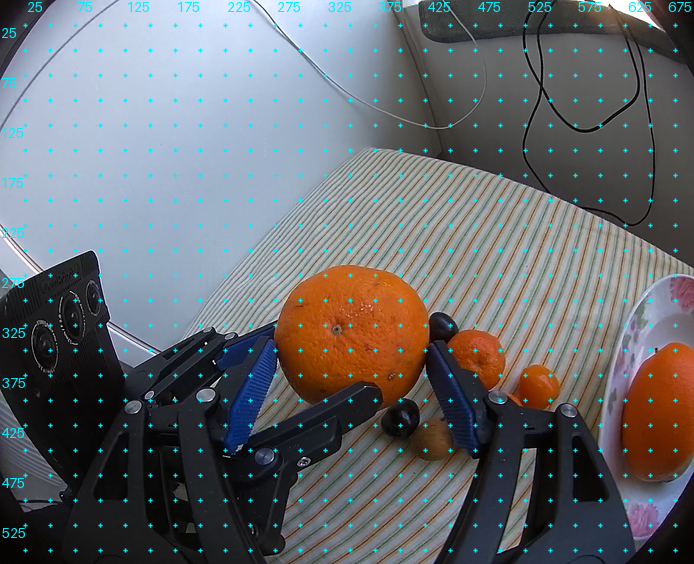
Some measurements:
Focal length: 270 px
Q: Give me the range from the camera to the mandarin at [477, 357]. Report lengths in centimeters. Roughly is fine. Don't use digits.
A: twelve centimetres
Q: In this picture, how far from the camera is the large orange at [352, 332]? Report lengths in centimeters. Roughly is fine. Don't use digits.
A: ten centimetres
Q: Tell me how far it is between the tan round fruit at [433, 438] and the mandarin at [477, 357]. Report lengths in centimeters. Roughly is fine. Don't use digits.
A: five centimetres
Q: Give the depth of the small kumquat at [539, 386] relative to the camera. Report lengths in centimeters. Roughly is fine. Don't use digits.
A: eleven centimetres
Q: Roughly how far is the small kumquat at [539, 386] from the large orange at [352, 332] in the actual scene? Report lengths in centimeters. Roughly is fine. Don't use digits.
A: eleven centimetres
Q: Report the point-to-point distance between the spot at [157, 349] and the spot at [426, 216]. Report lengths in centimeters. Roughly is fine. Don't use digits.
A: thirty-seven centimetres
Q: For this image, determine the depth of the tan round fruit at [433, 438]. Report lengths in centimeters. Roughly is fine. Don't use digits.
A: twelve centimetres
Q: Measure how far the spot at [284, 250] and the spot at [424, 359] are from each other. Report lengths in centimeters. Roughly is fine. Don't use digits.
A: twenty-two centimetres
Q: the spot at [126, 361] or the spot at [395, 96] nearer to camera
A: the spot at [126, 361]
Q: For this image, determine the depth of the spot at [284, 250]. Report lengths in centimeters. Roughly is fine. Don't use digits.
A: thirty centimetres
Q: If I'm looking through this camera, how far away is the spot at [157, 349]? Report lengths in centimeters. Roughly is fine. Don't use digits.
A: twenty-nine centimetres
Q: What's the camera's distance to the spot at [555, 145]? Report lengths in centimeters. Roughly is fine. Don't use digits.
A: twenty-eight centimetres
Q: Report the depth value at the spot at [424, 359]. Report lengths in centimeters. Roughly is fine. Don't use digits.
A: eleven centimetres
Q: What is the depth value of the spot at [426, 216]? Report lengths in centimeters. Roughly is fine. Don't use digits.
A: twenty-three centimetres
